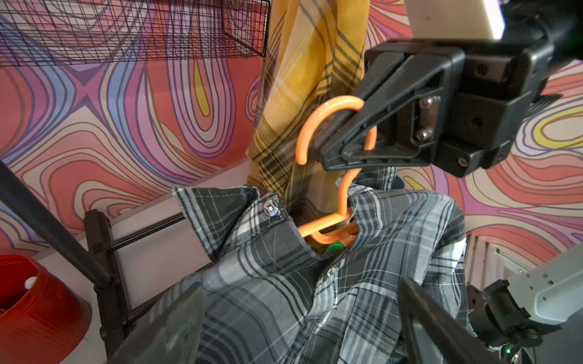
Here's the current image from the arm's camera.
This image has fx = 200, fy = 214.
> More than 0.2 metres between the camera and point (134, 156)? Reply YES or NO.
YES
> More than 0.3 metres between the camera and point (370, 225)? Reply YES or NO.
NO
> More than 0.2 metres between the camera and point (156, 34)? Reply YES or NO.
YES
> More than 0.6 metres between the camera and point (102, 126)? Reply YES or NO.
NO
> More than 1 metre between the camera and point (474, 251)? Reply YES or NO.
NO
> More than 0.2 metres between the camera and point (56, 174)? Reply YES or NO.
YES
